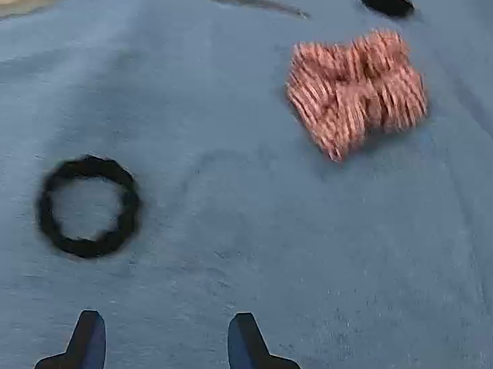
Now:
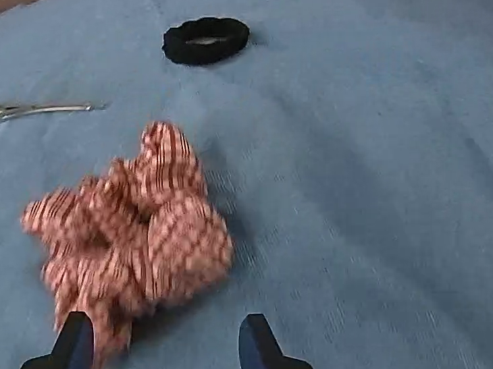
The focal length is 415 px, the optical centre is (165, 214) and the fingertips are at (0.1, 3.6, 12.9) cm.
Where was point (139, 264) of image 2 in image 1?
[384, 93]
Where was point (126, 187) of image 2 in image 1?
[368, 54]
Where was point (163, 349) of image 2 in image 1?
[375, 160]
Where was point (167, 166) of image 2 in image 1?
[395, 52]
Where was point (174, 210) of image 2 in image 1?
[402, 74]
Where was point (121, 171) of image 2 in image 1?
[365, 44]
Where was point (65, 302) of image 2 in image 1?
[325, 104]
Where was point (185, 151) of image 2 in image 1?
[404, 48]
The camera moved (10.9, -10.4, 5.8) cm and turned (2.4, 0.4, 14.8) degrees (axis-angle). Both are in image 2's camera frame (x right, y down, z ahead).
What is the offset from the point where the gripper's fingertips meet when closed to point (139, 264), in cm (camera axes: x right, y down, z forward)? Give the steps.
In image 1: (384, 93)
Lens distortion: too large to triangulate
Estimated depth ≈ 14.5 cm
Right of the camera = (x − centre x) × depth / focal length = (139 − 165) × 14.5 / 415 = -0.9 cm
Down from the camera = (y − centre y) × depth / focal length = (264 − 214) × 14.5 / 415 = 1.7 cm
From the fingertips = (right, down, depth) − fingertips = (-0.9, 1.7, 14.5) − (0.1, 3.6, 12.9) = (-1.0, -1.9, 1.6) cm
Between the fingers? no
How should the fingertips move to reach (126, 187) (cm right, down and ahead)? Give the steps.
In image 1: (368, 54)
Lens distortion: too large to triangulate
Estimated depth ≈ 16.2 cm
Right of the camera = (x − centre x) × depth / focal length = (126 − 165) × 16.2 / 415 = -1.5 cm
Down from the camera = (y − centre y) × depth / focal length = (187 − 214) × 16.2 / 415 = -1.1 cm
From the fingertips = (right, down, depth) − fingertips = (-1.5, -1.1, 16.2) − (0.1, 3.6, 12.9) = (-1.6, -4.7, 3.3) cm
Between the fingers? no
